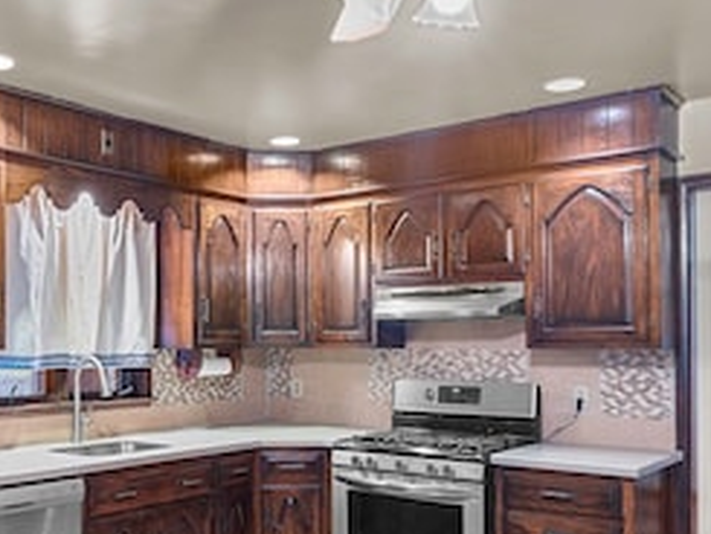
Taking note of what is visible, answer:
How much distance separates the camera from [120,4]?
2.60 meters

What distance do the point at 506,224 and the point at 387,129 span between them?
29.4 inches

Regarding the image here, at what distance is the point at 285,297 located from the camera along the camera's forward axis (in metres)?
4.64

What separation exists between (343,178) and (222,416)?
4.72 feet

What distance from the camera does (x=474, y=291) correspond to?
4.17m

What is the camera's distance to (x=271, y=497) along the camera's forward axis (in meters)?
4.04

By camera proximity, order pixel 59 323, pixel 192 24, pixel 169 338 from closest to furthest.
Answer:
1. pixel 192 24
2. pixel 59 323
3. pixel 169 338

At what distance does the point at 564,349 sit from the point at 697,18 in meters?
1.67

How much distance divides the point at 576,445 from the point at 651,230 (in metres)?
1.02

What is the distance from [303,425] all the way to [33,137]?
225 cm

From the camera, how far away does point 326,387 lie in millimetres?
4941

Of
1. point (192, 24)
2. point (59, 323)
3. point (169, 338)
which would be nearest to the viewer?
point (192, 24)

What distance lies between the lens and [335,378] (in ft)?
16.1

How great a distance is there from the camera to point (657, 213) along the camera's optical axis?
3.83 m

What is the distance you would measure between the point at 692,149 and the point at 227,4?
2.31m

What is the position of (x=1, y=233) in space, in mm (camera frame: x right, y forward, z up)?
(-1388, 3267, 134)

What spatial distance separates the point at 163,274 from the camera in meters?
4.09

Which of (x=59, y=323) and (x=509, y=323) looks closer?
(x=59, y=323)

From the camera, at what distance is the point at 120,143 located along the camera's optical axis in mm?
3860

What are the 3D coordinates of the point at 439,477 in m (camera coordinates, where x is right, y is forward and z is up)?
(0.33, 3.73, -0.89)

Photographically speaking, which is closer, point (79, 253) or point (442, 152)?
point (79, 253)

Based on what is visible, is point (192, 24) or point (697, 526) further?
point (697, 526)

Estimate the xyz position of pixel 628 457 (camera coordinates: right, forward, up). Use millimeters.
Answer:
(1086, 3773, -790)
